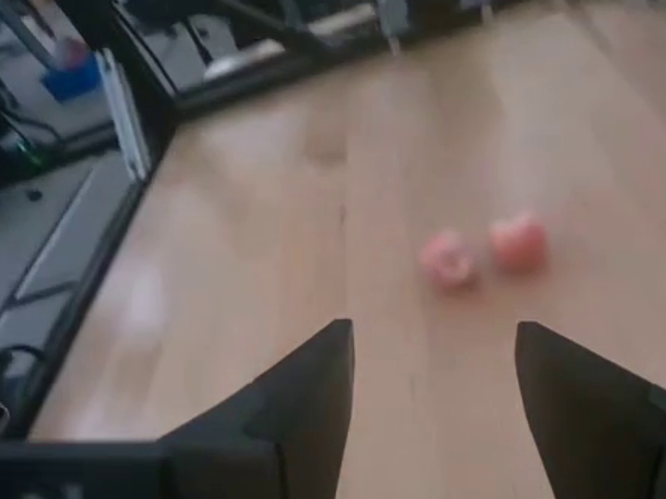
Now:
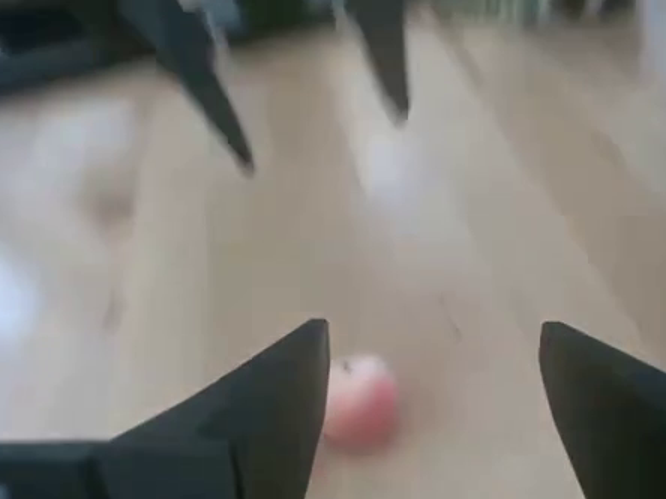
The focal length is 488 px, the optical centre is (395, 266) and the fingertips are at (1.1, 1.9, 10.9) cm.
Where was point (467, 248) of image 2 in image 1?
[591, 158]
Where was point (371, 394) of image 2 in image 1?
[528, 231]
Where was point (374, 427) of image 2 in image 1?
[529, 255]
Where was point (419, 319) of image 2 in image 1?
[559, 202]
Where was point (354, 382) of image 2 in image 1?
[516, 226]
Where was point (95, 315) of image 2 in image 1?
[330, 220]
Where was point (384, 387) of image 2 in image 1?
[537, 227]
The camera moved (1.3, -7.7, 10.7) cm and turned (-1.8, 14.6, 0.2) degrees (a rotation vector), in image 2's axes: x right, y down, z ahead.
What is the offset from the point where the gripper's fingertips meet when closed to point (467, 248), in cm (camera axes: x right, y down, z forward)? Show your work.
Match in image 1: (591, 158)
Lens distortion: small
With the camera's turn undone = (591, 158) rotated by (1.8, -14.6, -0.2) degrees = (458, 149)
Shift in y = 149 - 248 = -99 px
Pixels from centre = 149 - 266 = -117 px
Depth = (focal length * move down - pixels from centre * move ahead) / shift = (488 * (-7.7) - (-117) * 10.7) / (-99) = (-3757.6 - (-1251.9)) / (-99) = -2505.7 / (-99) = 25.3 cm
Right of the camera = (x - centre x) * depth / focal length = (467 - 395) * 25.3 / 488 = 3.7 cm
Down from the camera = (y - centre y) * depth / focal length = (248 - 266) * 25.3 / 488 = -0.9 cm
Offset = (right, down, depth) - fingertips = (3.7, -0.9, 25.3) - (1.1, 1.9, 10.9) = (2.6, -2.8, 14.4) cm
Between the fingers? no
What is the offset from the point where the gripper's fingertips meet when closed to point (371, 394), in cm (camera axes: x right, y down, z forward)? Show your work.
Match in image 1: (528, 231)
Lens distortion: small
With the camera's turn undone = (528, 231) rotated by (1.8, -14.6, -0.2) degrees = (401, 217)
Shift in y = 217 - 394 = -177 px
Pixels from centre = 217 - 266 = -49 px
Depth = (focal length * move down - pixels from centre * move ahead) / shift = (488 * (-7.7) - (-49) * 10.7) / (-177) = (-3757.6 - (-524.3)) / (-177) = -3233.3 / (-177) = 18.3 cm
Right of the camera = (x - centre x) * depth / focal length = (371 - 395) * 18.3 / 488 = -0.9 cm
Down from the camera = (y - centre y) * depth / focal length = (394 - 266) * 18.3 / 488 = 4.8 cm
Offset = (right, down, depth) - fingertips = (-0.9, 4.8, 18.3) - (1.1, 1.9, 10.9) = (-2.0, 2.9, 7.4) cm
Between the fingers? no
